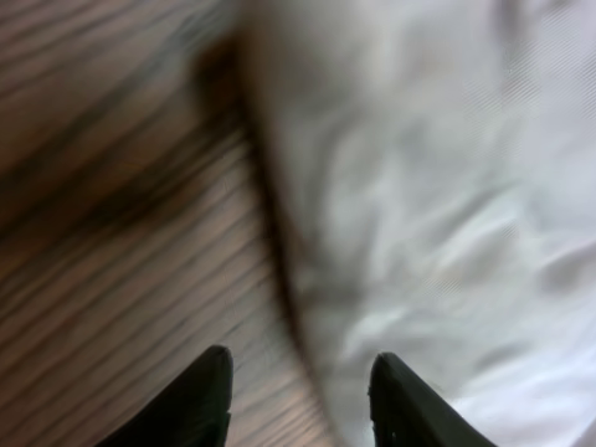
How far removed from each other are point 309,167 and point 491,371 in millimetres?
134

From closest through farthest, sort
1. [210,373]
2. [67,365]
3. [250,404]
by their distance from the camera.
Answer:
[210,373], [67,365], [250,404]

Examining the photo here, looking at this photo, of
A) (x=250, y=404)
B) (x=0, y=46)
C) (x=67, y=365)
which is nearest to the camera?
(x=0, y=46)

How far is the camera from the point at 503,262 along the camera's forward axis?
0.173 meters

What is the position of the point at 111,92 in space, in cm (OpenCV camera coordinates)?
(-5.3, -3.7, 11.5)

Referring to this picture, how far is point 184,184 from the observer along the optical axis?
127 millimetres

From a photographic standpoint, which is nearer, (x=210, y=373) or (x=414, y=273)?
(x=210, y=373)

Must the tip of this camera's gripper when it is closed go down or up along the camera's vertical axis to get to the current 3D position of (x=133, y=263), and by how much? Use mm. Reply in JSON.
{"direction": "up", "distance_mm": 21}

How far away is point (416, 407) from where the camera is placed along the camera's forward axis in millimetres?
65

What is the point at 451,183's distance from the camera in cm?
15.4

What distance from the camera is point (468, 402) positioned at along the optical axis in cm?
18.9

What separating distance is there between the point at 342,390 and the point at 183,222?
0.094 m

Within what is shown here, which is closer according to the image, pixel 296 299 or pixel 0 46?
pixel 0 46

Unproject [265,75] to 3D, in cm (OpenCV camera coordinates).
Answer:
(-1.0, -4.5, 12.4)

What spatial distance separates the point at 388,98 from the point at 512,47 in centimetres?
5.6

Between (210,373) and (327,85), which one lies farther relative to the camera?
(327,85)

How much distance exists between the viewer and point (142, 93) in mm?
117

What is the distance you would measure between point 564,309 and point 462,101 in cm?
12.1

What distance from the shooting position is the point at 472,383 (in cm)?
18.5

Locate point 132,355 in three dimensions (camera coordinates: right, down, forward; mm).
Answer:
(-55, 44, 134)

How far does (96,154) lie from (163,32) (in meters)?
0.040

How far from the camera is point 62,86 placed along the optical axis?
0.111m

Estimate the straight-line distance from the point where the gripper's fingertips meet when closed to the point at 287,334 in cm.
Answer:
5.7

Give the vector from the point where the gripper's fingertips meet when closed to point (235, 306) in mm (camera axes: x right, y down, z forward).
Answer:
(-23, -5, 47)

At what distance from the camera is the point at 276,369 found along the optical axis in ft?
0.504

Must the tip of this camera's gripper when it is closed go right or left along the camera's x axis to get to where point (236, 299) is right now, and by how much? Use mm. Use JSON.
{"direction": "left", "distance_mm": 22}
